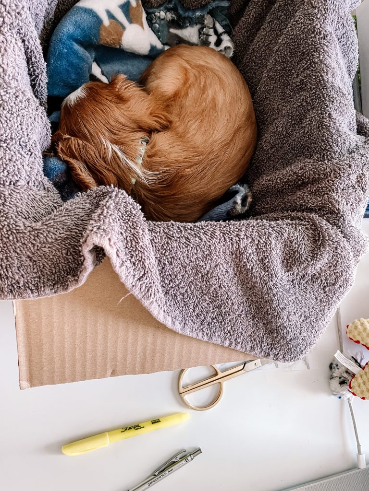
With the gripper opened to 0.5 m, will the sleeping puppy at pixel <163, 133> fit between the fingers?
Yes
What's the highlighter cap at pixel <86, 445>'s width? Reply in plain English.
The highlighter cap at pixel <86, 445> has a width of 0.013 m.
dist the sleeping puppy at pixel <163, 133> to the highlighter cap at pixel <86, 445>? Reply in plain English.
distance from the sleeping puppy at pixel <163, 133> to the highlighter cap at pixel <86, 445> is roughly 0.323 m
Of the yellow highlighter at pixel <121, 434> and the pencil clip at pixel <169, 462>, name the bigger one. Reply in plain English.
Comparing the real dimensions of the yellow highlighter at pixel <121, 434> and the pencil clip at pixel <169, 462>, the bigger is the yellow highlighter.
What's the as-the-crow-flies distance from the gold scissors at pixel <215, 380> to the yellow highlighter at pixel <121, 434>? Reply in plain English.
Between the gold scissors at pixel <215, 380> and the yellow highlighter at pixel <121, 434>, the distance is 0.113 m.
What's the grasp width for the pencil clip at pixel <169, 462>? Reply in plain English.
The width across the pencil clip at pixel <169, 462> works out to 0.006 m.
